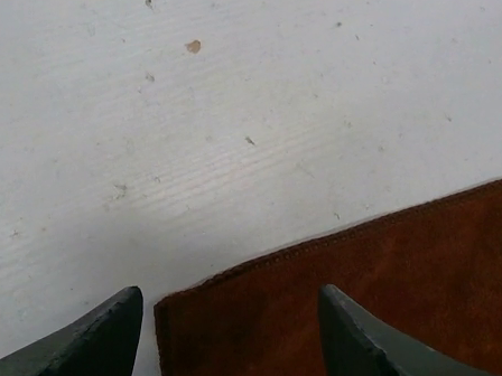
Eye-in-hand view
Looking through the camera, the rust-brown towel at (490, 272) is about nine inches away.
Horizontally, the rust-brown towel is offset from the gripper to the right.
